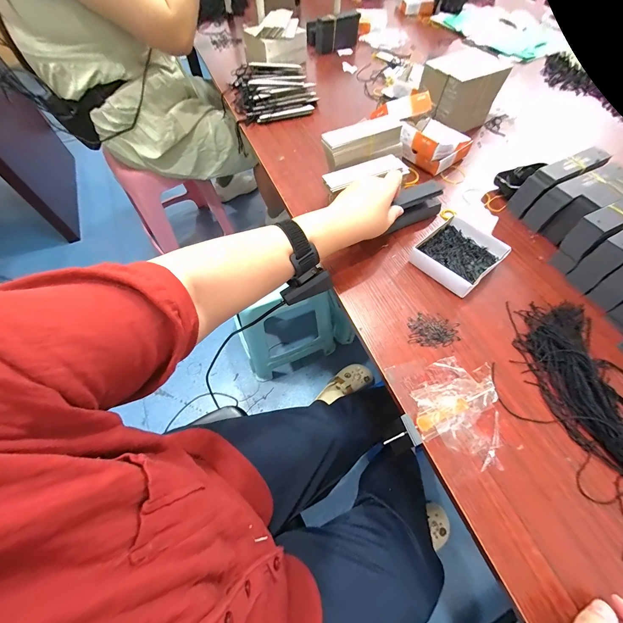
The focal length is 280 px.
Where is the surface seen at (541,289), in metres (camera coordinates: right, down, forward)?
(0.334, -0.032, 0.412)

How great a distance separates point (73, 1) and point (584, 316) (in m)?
1.128

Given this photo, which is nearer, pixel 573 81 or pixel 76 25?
pixel 76 25

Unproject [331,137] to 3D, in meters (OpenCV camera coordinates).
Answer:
(0.030, -0.258, 0.423)

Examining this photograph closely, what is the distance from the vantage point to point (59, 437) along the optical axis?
0.170 meters

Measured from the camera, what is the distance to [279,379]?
3.641 feet

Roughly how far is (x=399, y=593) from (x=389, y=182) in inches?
21.86

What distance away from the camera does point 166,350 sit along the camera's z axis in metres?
0.242

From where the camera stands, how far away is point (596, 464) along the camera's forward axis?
29.8 centimetres

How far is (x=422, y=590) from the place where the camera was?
38.8 cm

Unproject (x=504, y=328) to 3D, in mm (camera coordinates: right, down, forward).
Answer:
(257, 23, 379)

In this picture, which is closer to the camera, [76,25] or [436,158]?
[436,158]

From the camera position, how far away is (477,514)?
0.276m

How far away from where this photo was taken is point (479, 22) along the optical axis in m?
0.927

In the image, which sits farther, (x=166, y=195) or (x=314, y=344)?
(x=166, y=195)

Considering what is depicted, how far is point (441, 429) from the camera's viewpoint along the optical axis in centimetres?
31.5

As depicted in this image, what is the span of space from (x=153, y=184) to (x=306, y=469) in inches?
42.49

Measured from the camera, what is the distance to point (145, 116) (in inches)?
32.31

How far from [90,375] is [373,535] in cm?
46.1

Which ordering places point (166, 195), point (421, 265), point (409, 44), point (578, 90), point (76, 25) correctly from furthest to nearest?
point (166, 195) → point (409, 44) → point (578, 90) → point (76, 25) → point (421, 265)

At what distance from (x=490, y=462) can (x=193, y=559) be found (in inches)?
11.47

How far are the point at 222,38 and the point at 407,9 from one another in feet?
2.140

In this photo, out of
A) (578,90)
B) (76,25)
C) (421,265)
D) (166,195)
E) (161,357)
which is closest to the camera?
(161,357)
